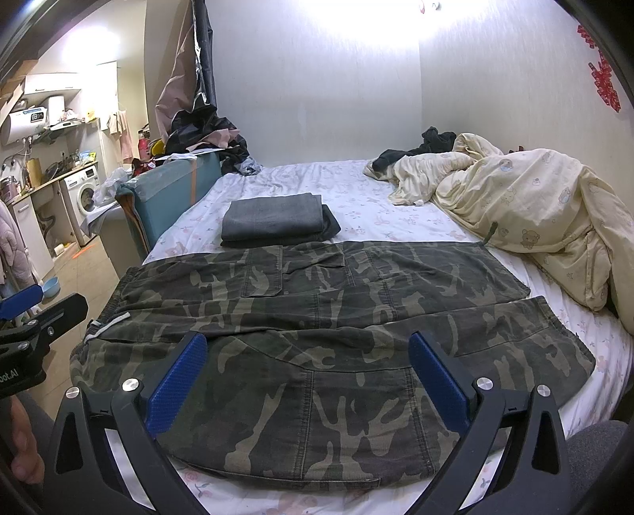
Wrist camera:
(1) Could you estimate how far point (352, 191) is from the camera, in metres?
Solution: Looks like 1.00 metres.
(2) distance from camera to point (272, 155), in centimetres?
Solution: The depth is 161 centimetres.
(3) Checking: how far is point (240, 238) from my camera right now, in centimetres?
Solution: 59 centimetres or so.
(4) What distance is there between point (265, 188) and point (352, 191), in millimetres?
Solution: ~398 millimetres
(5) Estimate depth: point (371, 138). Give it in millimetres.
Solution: Looks like 1584 millimetres.
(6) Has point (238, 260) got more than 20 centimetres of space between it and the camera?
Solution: yep
